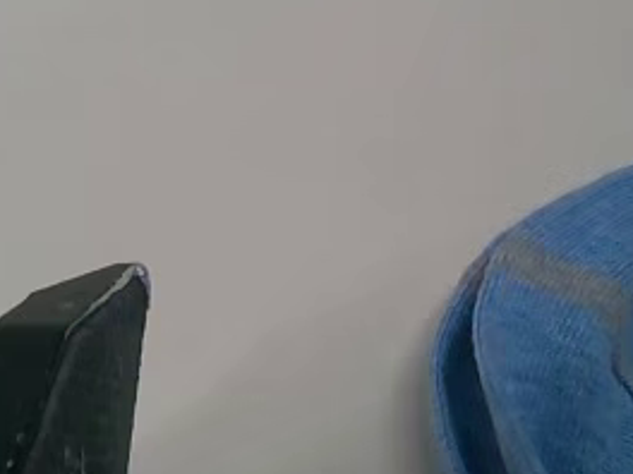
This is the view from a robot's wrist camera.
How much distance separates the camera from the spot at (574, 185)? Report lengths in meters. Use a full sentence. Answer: The range from the camera to the spot at (574, 185) is 0.202 m.
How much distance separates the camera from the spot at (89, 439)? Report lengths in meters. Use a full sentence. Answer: The range from the camera to the spot at (89, 439) is 0.075 m.
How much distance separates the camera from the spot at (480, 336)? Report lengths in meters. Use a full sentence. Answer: The range from the camera to the spot at (480, 336) is 0.152 m.
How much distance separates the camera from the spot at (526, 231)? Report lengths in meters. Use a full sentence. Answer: The range from the camera to the spot at (526, 231) is 0.174 m.
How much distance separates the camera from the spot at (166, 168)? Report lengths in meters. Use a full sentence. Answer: The range from the camera to the spot at (166, 168) is 0.202 m.
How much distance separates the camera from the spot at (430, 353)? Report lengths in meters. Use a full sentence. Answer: The range from the camera to the spot at (430, 353) is 0.172 m.
